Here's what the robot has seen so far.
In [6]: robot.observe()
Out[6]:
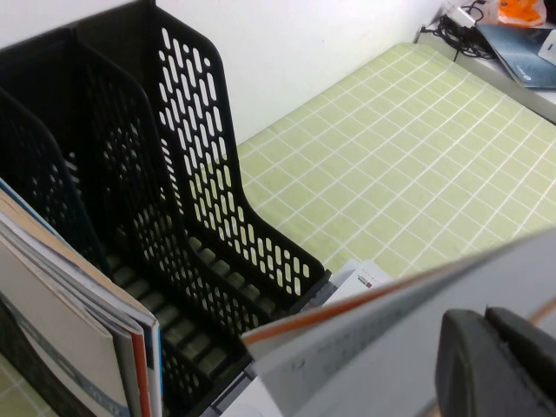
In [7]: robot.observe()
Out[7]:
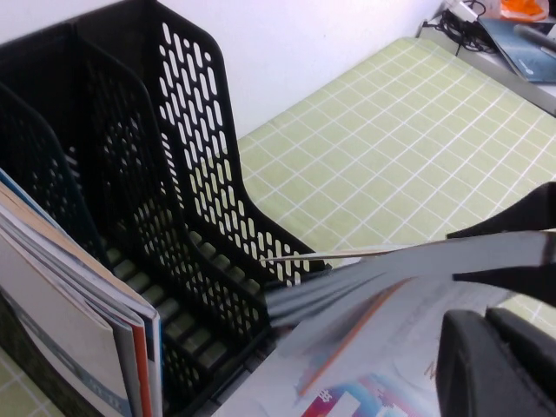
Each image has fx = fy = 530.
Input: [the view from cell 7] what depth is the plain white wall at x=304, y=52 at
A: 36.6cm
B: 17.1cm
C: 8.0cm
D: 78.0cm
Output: D: 78.0cm
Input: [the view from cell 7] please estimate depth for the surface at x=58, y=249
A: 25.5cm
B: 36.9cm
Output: A: 25.5cm
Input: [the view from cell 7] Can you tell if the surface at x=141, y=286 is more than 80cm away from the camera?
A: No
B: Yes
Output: A: No
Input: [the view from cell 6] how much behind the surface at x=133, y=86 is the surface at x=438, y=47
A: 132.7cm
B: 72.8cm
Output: B: 72.8cm
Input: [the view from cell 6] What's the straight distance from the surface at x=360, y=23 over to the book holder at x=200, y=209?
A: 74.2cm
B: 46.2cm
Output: B: 46.2cm
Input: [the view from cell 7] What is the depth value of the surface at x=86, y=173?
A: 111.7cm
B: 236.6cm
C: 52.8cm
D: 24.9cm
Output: C: 52.8cm
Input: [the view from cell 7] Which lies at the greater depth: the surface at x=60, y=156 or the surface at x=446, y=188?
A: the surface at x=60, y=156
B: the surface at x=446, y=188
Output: B: the surface at x=446, y=188
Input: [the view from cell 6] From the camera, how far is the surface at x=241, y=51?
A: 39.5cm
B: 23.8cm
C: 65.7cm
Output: C: 65.7cm
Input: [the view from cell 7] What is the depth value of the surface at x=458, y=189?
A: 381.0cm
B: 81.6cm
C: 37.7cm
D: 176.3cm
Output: B: 81.6cm
